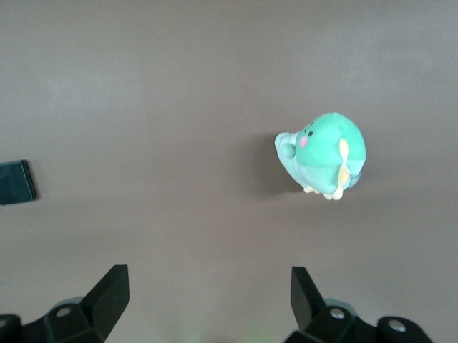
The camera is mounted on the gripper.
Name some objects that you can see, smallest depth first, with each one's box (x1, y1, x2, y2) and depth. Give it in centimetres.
1. teal plush toy: [275, 113, 366, 200], 39.8 cm
2. dark teal box: [0, 160, 37, 205], 54.9 cm

